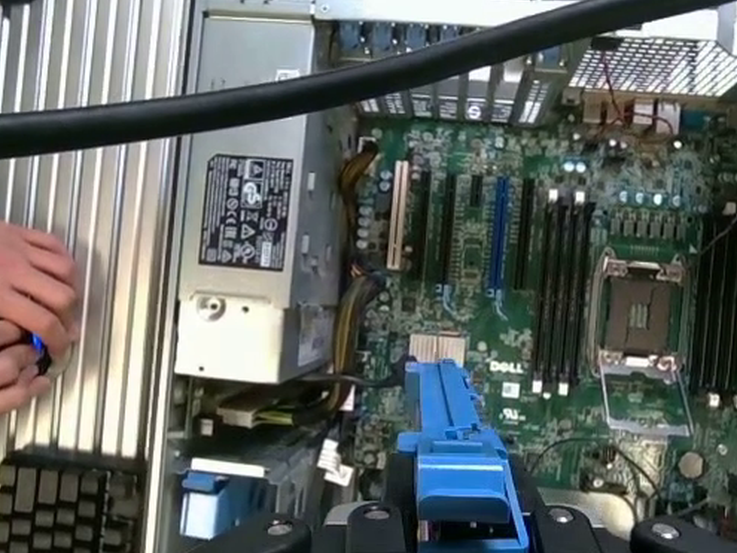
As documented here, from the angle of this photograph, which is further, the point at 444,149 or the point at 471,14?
the point at 444,149

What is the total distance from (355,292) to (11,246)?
296 mm

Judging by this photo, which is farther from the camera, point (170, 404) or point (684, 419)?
point (684, 419)

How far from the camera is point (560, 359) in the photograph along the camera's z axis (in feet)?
1.488

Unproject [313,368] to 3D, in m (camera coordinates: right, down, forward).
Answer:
(-0.039, 0.066, 0.422)

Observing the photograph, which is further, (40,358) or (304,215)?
(40,358)

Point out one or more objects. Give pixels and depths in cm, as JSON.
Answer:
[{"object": "keyboard", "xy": [54, 543], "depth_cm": 49.7}, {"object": "blue caddy", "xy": [448, 446], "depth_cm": 12.5}, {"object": "green motherboard", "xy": [560, 289], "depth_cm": 46.0}]

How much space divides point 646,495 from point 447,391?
364 millimetres

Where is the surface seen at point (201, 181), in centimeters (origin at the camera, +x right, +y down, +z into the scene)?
(-9.6, -5.5, 35.0)

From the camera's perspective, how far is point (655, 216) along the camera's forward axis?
454 millimetres

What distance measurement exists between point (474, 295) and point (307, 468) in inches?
7.34

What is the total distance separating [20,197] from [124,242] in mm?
106

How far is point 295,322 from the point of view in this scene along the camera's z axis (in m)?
0.362

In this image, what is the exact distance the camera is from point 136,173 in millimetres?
540

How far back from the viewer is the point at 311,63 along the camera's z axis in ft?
1.138

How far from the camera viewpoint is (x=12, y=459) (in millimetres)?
514

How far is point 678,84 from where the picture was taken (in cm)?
40.2

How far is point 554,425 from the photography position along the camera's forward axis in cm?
45.7
